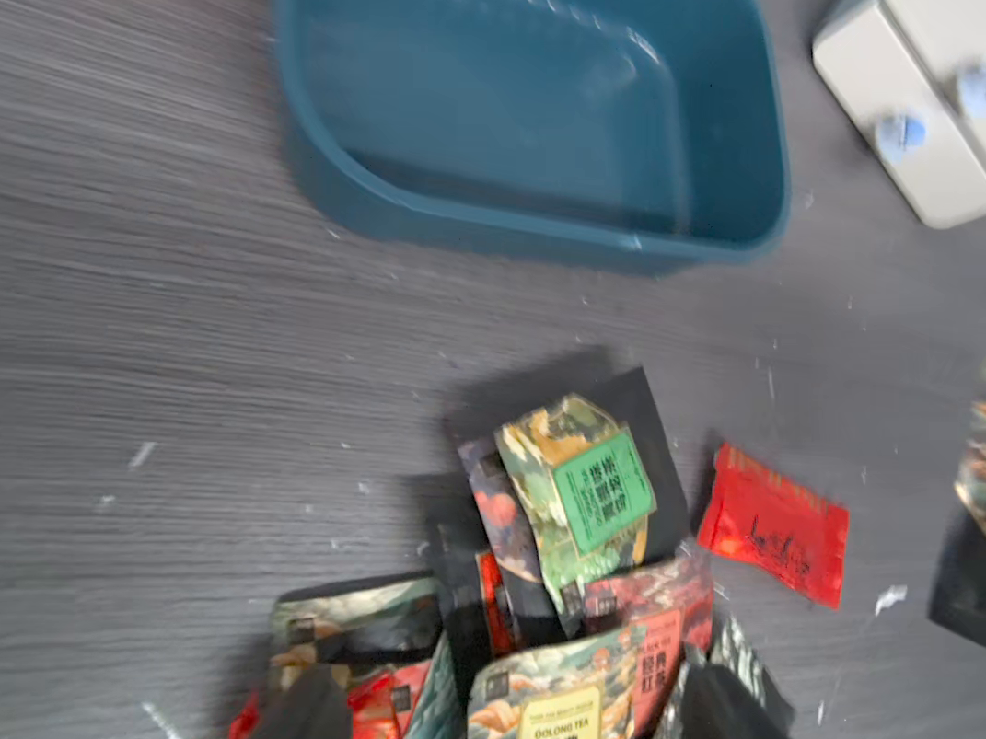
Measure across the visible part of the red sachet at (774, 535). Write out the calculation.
Actual size ≈ 5.1 cm
Edges: (760, 567), (798, 487)
Size in pixels = √((798 − 760)² + (567 − 487)²) = 89 px
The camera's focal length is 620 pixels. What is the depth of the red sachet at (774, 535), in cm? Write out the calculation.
Distance from the camera = focal length × actual size ÷ size in pixels = 620 × 5.1 ÷ 89 = 35.5 cm
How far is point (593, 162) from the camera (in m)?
0.34
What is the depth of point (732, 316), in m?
0.37
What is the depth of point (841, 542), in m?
0.36
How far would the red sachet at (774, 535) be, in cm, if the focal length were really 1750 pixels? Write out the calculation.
Distance from the camera = focal length × actual size ÷ size in pixels = 1750 × 5.1 ÷ 89 = 100.3 cm
